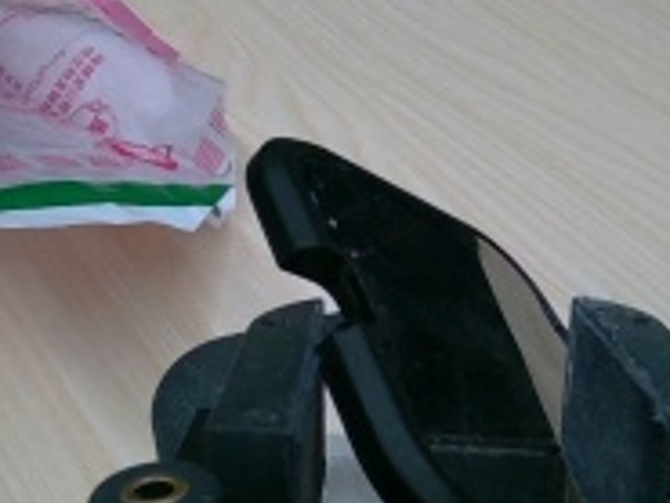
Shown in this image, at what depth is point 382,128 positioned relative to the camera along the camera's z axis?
13.74 inches

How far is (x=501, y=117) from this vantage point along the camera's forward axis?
0.366 meters

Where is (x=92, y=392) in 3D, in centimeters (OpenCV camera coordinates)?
(-7.2, 4.3, 23.7)

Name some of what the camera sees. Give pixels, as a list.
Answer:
- lid (429,370)

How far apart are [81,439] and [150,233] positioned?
0.087 m

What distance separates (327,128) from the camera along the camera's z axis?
344mm

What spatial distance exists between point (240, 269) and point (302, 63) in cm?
13.8

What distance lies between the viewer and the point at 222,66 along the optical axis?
0.368m

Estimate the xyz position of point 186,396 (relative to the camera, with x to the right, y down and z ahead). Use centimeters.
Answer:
(-2.5, 2.5, 13.5)

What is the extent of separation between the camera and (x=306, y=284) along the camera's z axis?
0.911ft

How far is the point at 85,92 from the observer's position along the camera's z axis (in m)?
0.271

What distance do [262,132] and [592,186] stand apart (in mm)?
143

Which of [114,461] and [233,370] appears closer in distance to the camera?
[233,370]

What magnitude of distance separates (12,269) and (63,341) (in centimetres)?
3.7

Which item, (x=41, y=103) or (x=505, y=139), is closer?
(x=41, y=103)

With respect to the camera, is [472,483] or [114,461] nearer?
[472,483]

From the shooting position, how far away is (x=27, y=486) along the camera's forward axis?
0.214 metres

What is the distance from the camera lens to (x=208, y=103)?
0.253 m
